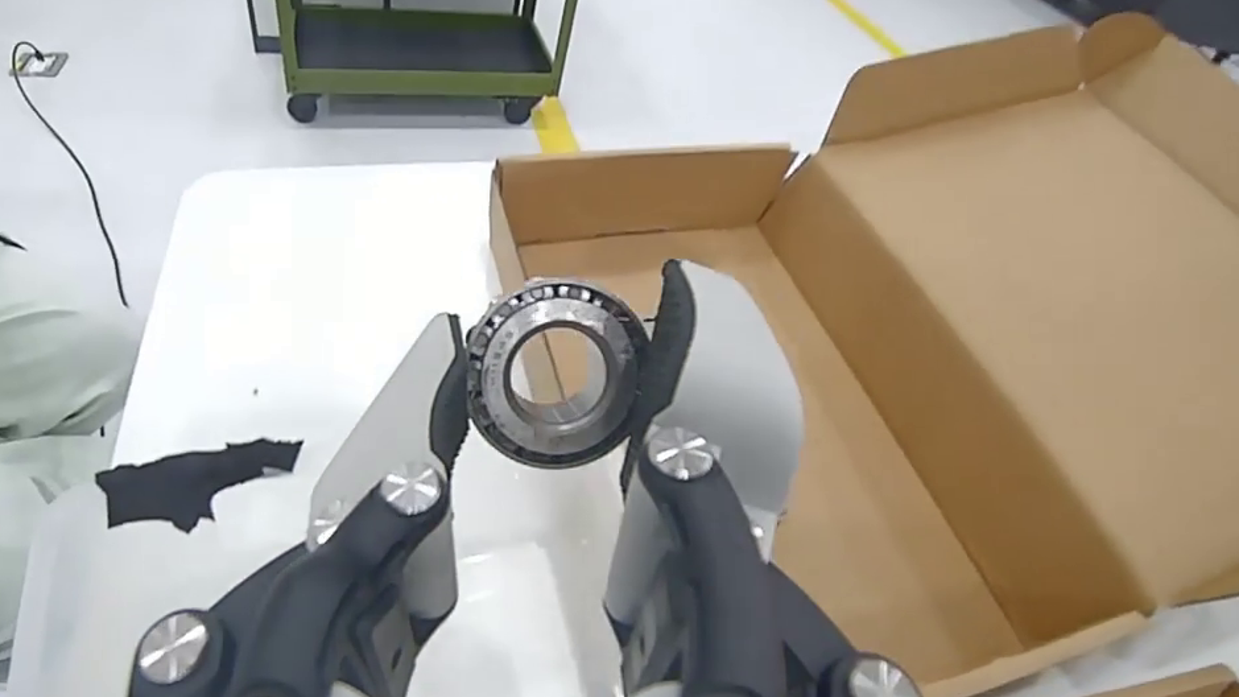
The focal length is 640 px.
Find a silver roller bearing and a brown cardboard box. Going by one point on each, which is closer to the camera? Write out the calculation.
Silver roller bearing: pixel (571, 432), depth: about 12.3 cm
Brown cardboard box: pixel (1076, 306), depth: about 31.9 cm
Depths: 12.3 < 31.9
Answer: silver roller bearing
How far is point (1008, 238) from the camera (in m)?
0.354
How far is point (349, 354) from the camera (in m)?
0.362
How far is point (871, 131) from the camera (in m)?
0.414
